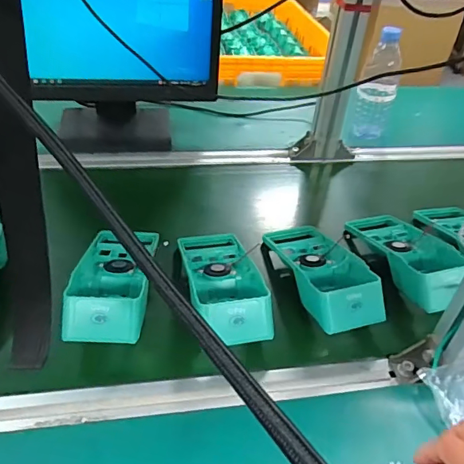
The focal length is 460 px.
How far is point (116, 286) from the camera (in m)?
0.508
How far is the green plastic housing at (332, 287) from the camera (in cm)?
57.0
